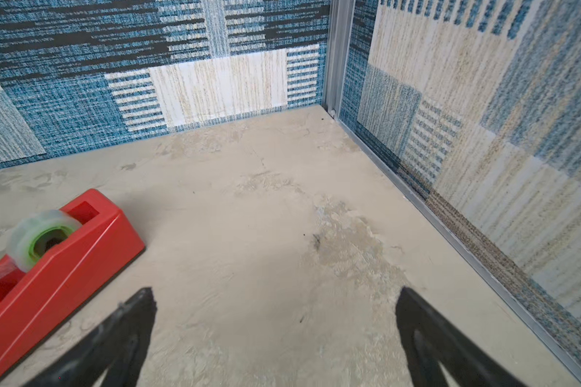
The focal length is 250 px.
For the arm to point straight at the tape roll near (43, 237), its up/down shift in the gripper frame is 5.9 centimeters down.
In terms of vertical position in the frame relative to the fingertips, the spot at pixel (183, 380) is further down.
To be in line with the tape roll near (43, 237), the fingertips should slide 20.4 centimeters left.
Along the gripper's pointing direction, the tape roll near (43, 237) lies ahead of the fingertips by 10.1 centimeters.
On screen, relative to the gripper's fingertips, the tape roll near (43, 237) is higher.
